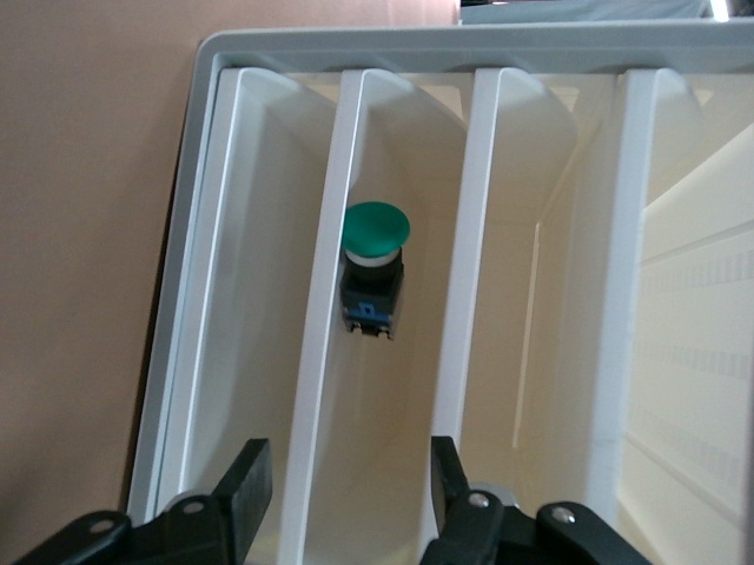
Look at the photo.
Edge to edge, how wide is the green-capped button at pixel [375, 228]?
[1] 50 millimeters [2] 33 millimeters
2
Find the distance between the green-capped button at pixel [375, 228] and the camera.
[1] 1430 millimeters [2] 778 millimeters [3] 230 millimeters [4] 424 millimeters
3
